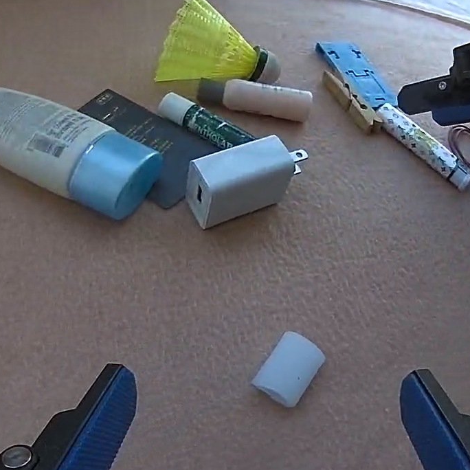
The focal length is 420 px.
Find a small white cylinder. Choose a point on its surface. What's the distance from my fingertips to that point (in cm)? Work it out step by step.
Where the fingertips would meet: at (267, 366), depth ≈ 13.1 cm
Small white cylinder: at (288, 370), depth ≈ 17.5 cm
Ahead = object depth − fingertip depth = 17.5 − 13.1 = 4.4 cm
Right of the fingertips ≈ 0.9 cm
Down from the fingertips ≈ 1.3 cm
Distance = √(ahead² + right² + down²) = √(4.4² + 0.9² + 1.3²) = 4.7 cm
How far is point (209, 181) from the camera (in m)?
0.18
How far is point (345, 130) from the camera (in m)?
0.27
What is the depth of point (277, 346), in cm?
18.4
